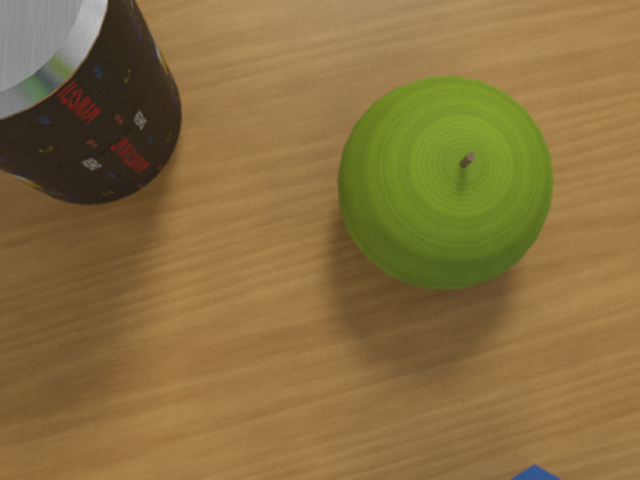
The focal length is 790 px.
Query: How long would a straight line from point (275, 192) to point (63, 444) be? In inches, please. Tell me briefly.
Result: Somewhere around 4.6 inches.
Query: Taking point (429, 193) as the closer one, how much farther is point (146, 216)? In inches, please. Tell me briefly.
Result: 2.4 inches.
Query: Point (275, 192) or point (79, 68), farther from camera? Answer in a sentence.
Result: The more distant is point (275, 192).
